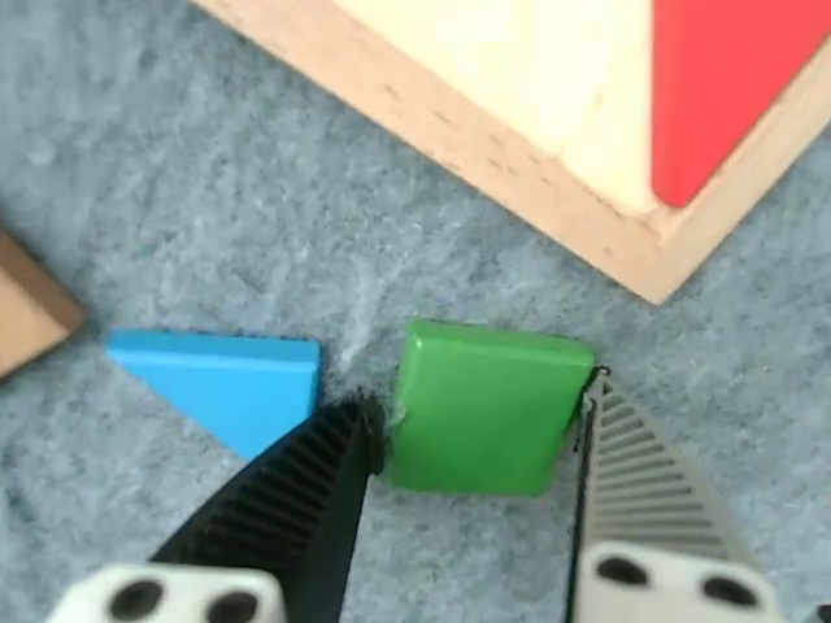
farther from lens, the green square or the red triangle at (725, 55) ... The green square
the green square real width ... 1.4in
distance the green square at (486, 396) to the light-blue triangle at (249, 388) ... 1.7in
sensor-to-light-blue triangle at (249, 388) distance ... 4.0in
